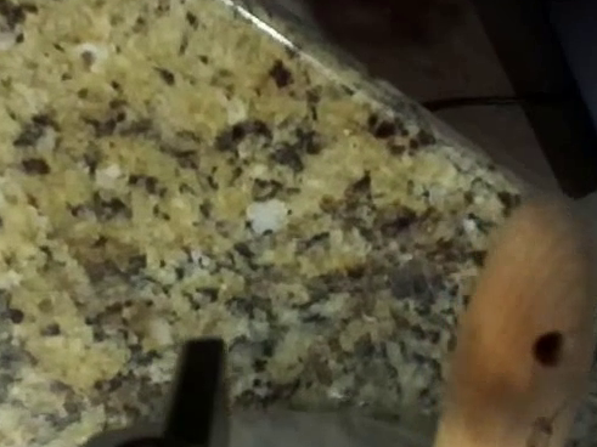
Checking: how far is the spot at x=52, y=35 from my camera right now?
28.5 cm
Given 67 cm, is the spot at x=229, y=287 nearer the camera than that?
Yes
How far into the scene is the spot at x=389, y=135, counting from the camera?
28.9 cm
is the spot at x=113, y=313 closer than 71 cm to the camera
Yes
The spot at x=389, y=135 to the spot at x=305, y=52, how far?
3.7 cm
